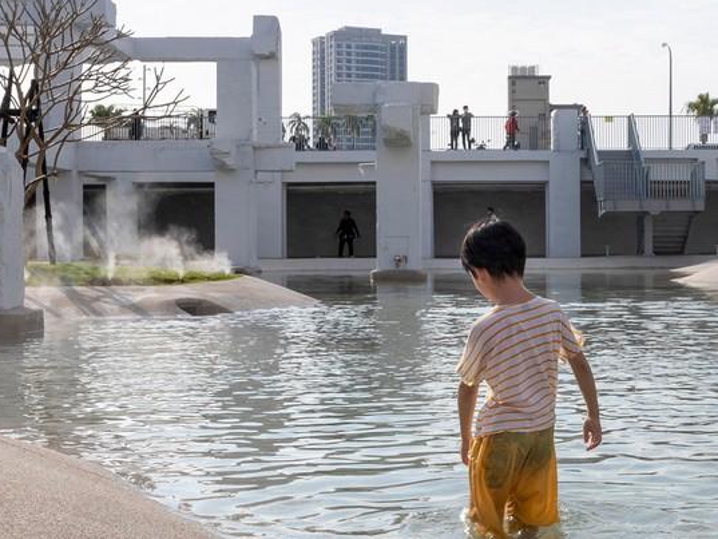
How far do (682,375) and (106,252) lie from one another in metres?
36.5

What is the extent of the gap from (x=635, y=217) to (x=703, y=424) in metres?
43.3

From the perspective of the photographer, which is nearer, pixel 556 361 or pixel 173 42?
pixel 556 361

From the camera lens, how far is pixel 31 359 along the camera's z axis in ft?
50.5

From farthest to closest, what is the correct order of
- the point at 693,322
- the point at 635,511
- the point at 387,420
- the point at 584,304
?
the point at 584,304, the point at 693,322, the point at 387,420, the point at 635,511

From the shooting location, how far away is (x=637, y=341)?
16.3m

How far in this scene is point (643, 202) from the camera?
1764 inches

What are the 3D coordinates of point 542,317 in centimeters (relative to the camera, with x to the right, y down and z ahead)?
(77, 20, 556)

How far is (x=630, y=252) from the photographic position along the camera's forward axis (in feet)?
172

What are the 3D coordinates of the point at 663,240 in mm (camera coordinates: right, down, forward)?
(11194, -1067, 48214)

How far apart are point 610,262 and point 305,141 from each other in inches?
549

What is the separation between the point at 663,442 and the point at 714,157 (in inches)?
1633

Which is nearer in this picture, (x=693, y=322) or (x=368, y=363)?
(x=368, y=363)

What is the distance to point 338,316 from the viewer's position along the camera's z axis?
2215 cm

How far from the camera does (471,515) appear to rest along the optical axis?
239 inches

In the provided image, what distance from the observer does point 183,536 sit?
18.3ft

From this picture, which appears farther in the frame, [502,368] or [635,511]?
[635,511]

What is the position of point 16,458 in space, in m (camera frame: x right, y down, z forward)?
(-1.49, 0.83, 6.15)

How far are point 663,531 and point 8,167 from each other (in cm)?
1431

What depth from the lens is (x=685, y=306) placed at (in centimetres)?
2297

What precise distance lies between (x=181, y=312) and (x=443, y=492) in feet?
53.4

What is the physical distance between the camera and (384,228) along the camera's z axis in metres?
35.9

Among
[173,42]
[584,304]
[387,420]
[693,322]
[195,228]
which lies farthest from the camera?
[195,228]
